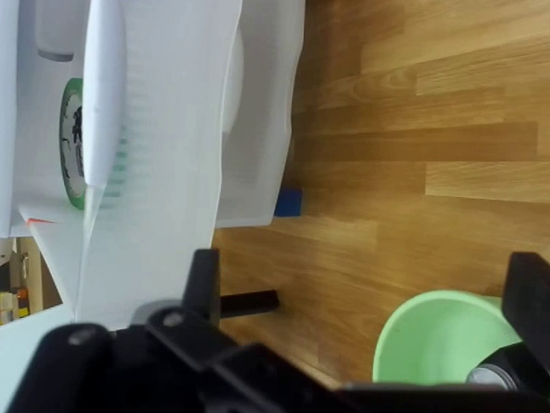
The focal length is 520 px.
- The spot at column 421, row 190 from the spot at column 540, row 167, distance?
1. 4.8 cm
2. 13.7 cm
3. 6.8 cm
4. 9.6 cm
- 4. 9.6 cm
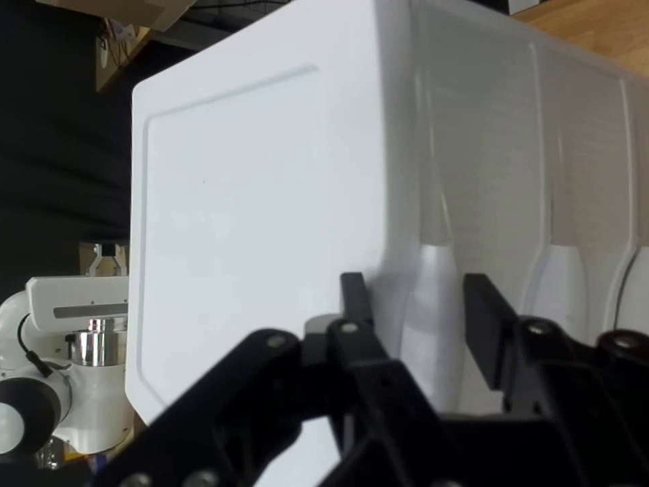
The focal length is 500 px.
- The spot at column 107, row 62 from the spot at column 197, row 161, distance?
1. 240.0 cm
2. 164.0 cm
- 2. 164.0 cm
